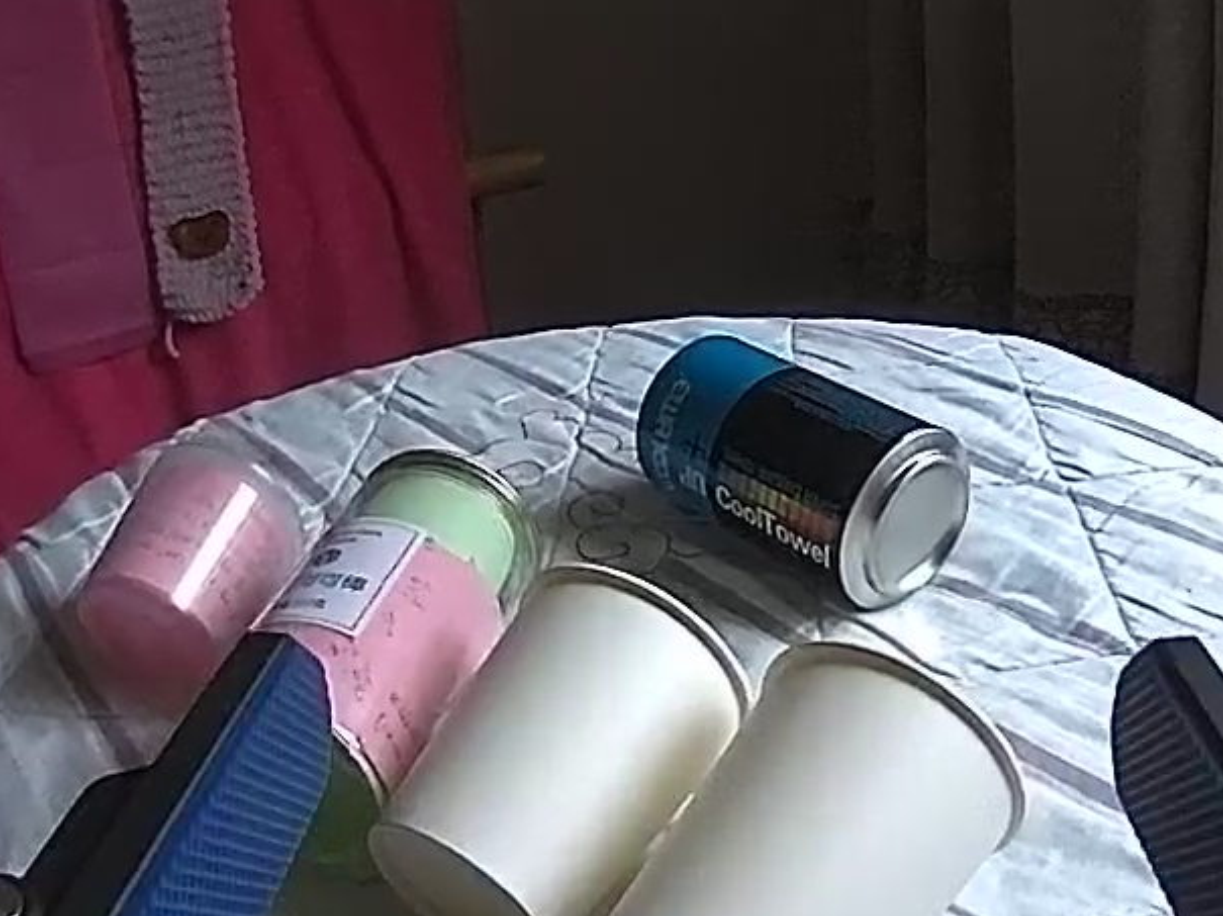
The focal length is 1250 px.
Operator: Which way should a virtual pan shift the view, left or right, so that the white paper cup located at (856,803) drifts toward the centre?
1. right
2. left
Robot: 1. right
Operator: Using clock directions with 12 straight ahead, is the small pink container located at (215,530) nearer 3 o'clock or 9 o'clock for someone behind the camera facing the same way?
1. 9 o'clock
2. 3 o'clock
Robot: 1. 9 o'clock
